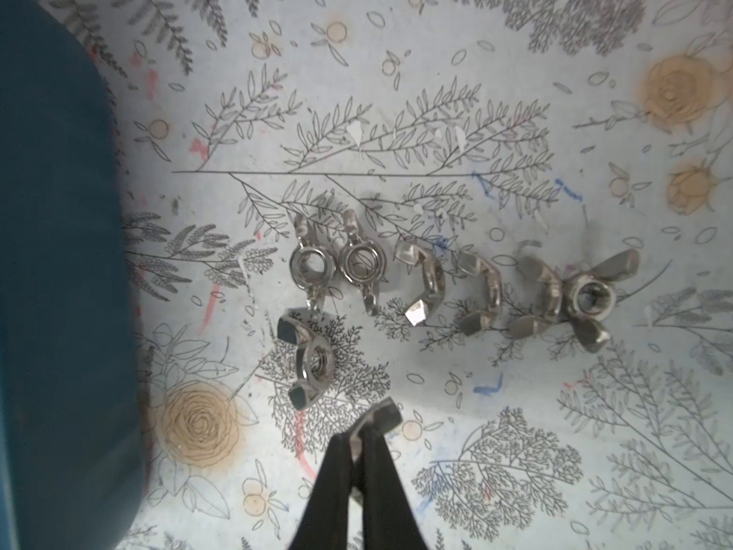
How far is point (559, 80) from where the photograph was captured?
0.135 meters

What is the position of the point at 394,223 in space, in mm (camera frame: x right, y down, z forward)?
(12, -21, 137)

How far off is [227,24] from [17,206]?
0.104 metres

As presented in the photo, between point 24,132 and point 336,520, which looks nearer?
point 336,520

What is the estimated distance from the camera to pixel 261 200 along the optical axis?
0.136 m

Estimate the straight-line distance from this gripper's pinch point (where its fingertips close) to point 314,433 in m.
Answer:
0.054

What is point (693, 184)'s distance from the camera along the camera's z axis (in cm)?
13.7

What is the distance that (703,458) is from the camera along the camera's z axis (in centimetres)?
14.4

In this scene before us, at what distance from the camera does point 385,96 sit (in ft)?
0.441

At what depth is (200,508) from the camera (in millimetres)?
143

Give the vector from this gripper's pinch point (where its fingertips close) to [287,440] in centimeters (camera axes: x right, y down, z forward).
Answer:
(-3.4, 2.1, 4.7)

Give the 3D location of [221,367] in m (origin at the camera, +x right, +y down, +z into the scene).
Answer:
(-0.067, 0.040, 0.140)

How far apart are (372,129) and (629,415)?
165 millimetres

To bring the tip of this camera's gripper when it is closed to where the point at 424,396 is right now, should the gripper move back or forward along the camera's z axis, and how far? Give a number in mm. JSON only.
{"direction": "forward", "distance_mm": 46}

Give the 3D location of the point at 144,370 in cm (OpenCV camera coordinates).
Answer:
(-10.3, 4.1, 14.0)

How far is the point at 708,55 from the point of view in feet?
0.442

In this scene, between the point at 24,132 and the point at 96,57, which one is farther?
the point at 96,57

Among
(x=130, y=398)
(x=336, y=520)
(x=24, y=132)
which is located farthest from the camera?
(x=130, y=398)

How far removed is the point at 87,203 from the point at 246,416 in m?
0.103

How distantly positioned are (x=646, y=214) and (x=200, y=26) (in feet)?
0.683

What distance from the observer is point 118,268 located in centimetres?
12.8

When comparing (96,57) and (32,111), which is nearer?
(32,111)

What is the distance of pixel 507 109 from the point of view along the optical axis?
135mm

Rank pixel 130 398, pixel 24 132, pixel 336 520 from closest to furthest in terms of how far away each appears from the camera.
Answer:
pixel 336 520 → pixel 24 132 → pixel 130 398

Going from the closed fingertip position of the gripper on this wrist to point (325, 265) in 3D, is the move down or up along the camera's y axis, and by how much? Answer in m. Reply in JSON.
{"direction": "up", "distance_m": 0.055}

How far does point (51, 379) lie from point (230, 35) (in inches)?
5.45

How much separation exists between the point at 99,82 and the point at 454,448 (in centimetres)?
21.3
